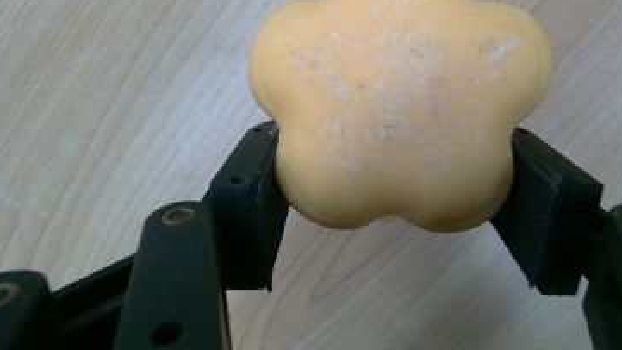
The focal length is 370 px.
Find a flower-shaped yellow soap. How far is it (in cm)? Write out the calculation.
Pixel: (402, 68)
Edges: (257, 38), (511, 135)
Size in the image = √((511 − 257)² + (135 − 38)²) = 272 px
Physical size ≈ 5.5 cm
Depth = focal length × physical size / size in the image = 370 × 5.5 / 272 = 7.5 cm
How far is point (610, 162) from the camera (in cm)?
15.0
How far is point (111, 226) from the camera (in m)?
0.173
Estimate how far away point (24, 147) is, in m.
0.171
